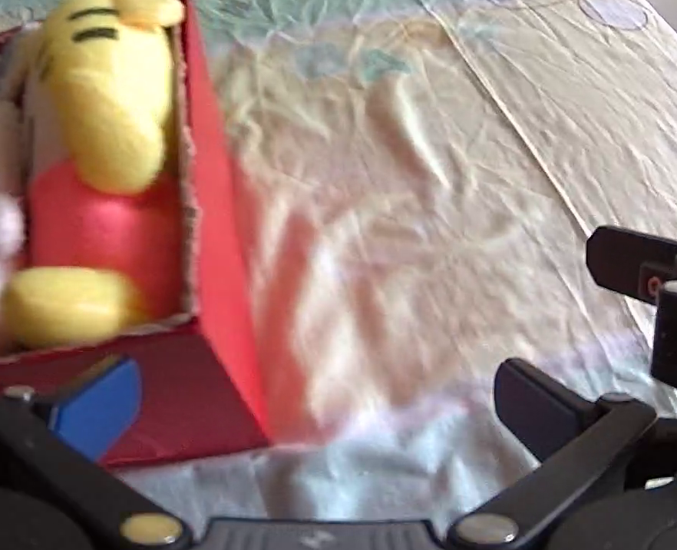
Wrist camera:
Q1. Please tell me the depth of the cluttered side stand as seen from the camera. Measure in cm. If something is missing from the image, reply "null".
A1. null

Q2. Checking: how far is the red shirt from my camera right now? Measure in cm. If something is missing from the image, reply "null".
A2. 17.8 centimetres.

